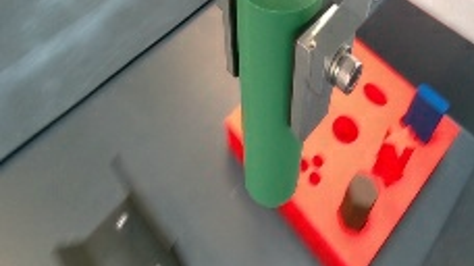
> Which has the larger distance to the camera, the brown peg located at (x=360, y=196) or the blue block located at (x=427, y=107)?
the blue block
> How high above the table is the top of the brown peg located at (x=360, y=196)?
100 mm
